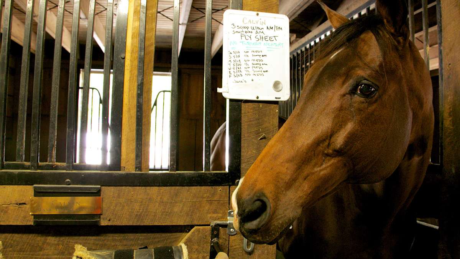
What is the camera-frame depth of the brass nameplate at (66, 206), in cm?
95.2
